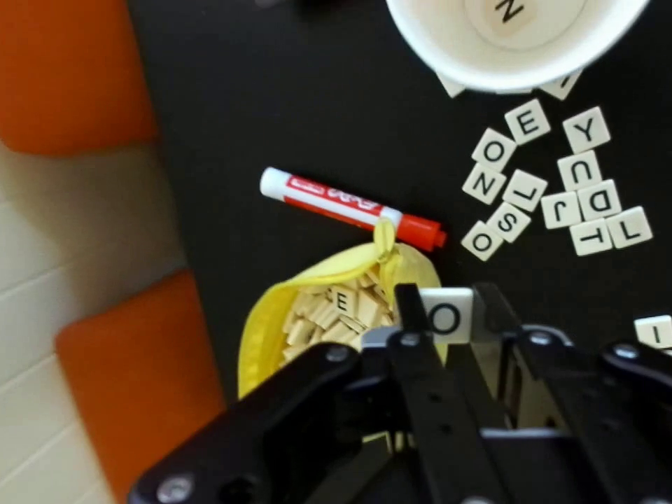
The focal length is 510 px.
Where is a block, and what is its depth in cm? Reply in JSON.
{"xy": [587, 131], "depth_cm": 27.3}
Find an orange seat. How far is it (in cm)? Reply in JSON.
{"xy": [46, 50], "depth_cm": 44.5}
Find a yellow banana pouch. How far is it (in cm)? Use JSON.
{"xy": [385, 261], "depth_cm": 28.3}
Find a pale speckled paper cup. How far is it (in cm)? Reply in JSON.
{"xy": [509, 60], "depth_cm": 19.7}
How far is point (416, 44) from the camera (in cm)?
18.3
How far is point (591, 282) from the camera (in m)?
0.300
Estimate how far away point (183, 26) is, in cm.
32.7
